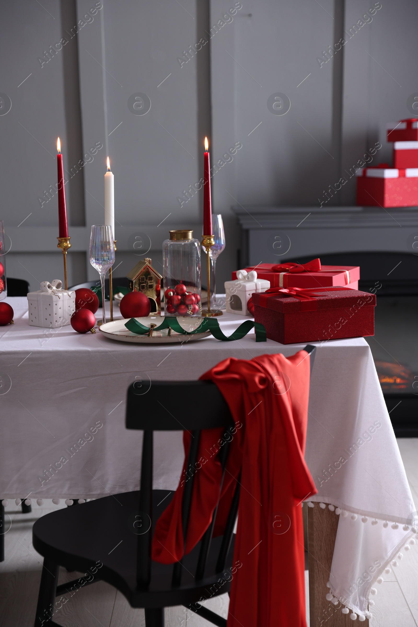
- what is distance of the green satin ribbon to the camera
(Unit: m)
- about 2.00 metres
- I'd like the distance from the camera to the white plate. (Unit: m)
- about 1.99 metres
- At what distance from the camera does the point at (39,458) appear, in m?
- about 1.96 metres
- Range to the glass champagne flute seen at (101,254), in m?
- about 2.11 metres
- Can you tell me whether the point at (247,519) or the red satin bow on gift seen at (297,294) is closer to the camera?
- the point at (247,519)
